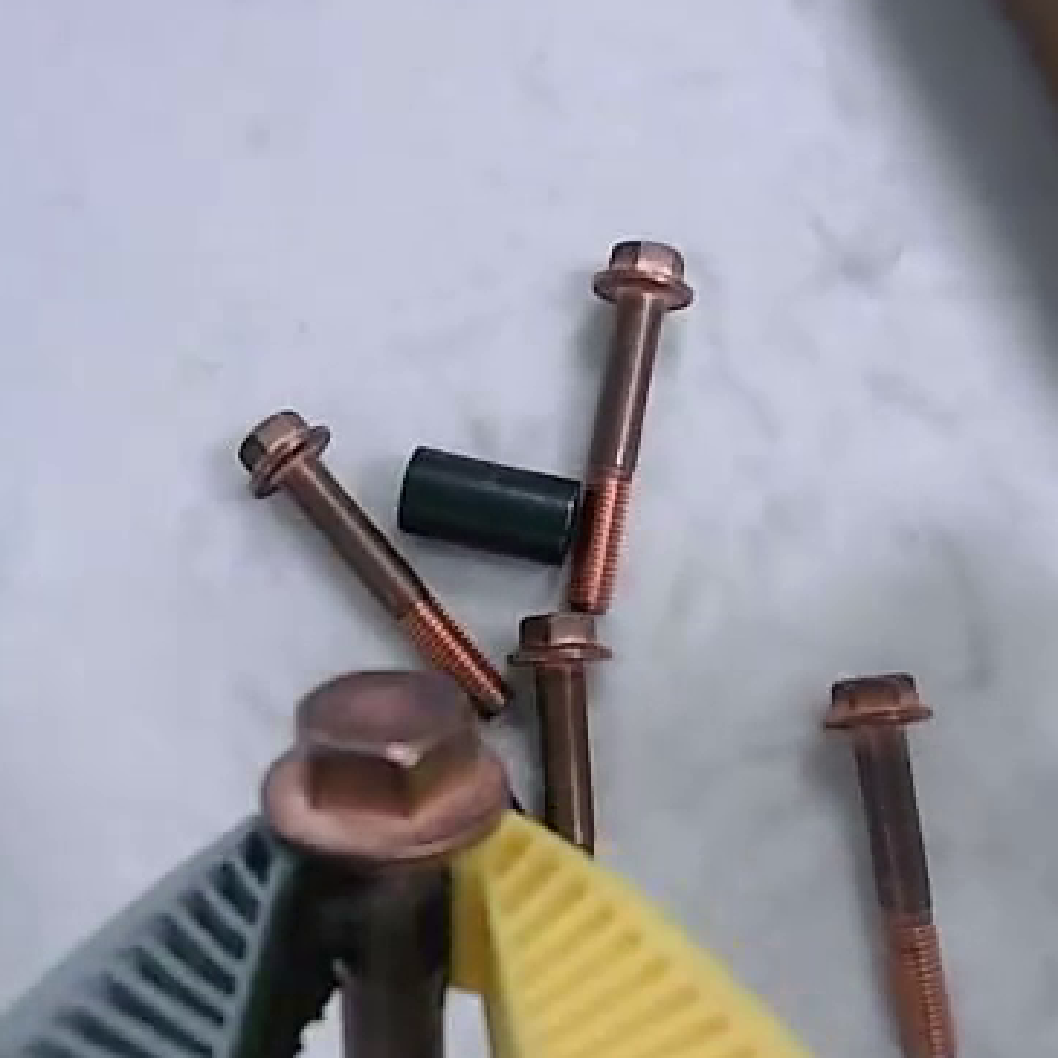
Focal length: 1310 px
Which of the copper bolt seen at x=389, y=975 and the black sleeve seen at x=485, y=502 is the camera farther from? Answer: black sleeve
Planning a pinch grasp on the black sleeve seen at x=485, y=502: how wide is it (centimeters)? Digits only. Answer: 1.7
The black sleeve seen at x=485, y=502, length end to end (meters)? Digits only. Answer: 0.036
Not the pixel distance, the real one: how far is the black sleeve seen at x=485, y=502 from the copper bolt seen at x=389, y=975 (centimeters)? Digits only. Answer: 15.4
